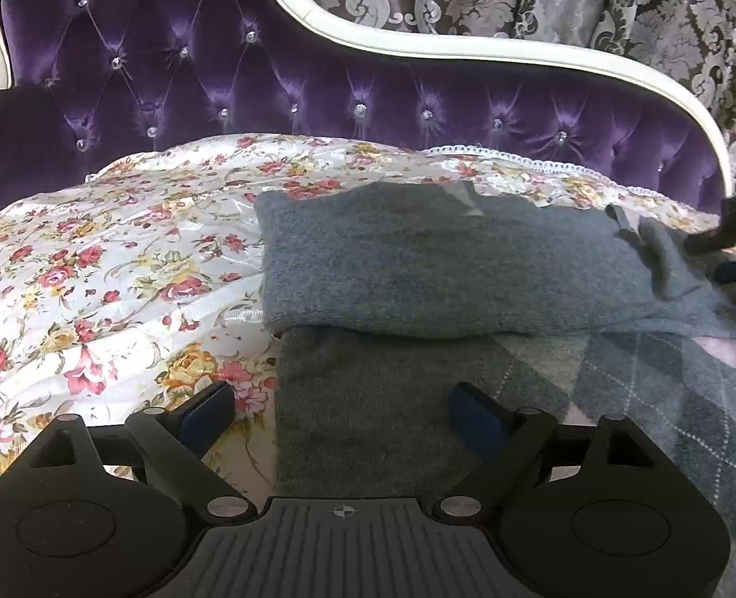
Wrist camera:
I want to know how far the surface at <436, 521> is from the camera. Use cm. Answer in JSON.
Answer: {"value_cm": 5.8}
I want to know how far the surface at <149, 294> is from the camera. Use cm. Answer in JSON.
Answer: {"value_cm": 18.4}
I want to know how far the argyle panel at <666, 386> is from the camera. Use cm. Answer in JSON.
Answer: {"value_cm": 14.3}
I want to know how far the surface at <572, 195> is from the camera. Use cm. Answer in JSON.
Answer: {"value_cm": 36.8}
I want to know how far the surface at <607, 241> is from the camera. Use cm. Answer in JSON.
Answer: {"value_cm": 27.4}
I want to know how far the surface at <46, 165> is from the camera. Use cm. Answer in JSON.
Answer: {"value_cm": 34.9}
